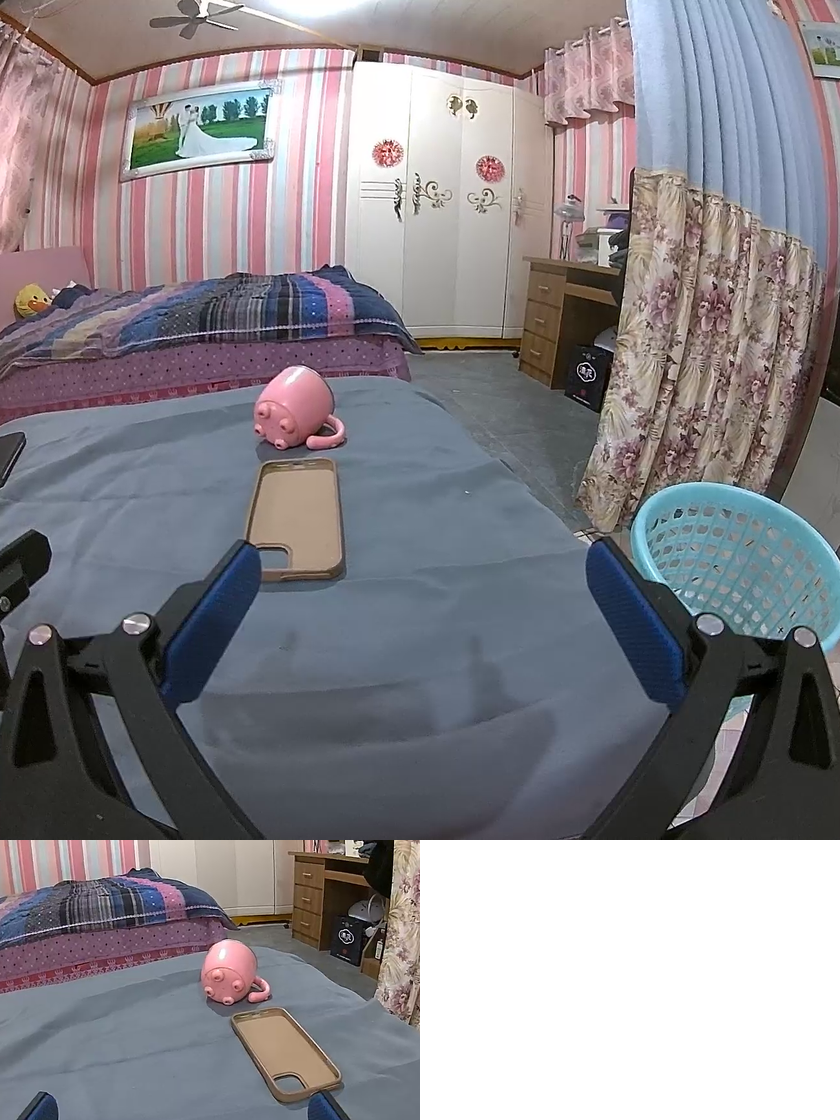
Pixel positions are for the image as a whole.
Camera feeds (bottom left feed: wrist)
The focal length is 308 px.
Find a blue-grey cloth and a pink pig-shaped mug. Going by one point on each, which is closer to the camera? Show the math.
Blue-grey cloth: at (132, 1071), depth ≈ 30.8 cm
Pink pig-shaped mug: at (229, 974), depth ≈ 39.8 cm
Compare the depths: 30.8 < 39.8
Closer to the camera: blue-grey cloth
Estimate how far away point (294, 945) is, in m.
2.245
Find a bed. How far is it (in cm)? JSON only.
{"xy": [22, 926], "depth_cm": 113.4}
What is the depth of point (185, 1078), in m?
0.294
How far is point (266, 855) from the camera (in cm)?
260.0
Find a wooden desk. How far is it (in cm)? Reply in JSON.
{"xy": [325, 892], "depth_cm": 192.9}
